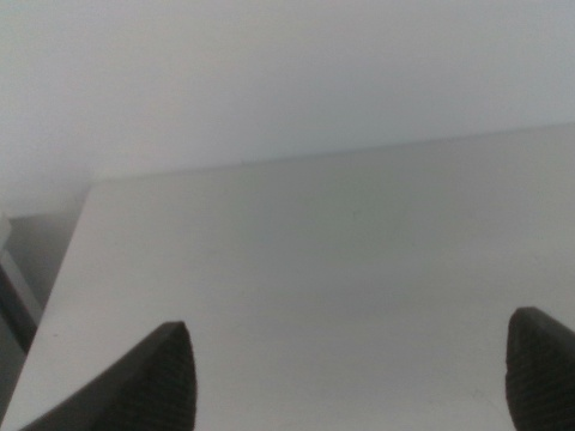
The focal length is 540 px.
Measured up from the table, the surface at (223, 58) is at 134 mm.
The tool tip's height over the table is 247 mm.
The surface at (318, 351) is 0 mm above the table.
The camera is 344 mm above the table.
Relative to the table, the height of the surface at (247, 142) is 34 mm.
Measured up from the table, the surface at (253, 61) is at 128 mm.
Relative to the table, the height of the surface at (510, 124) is 21 mm.
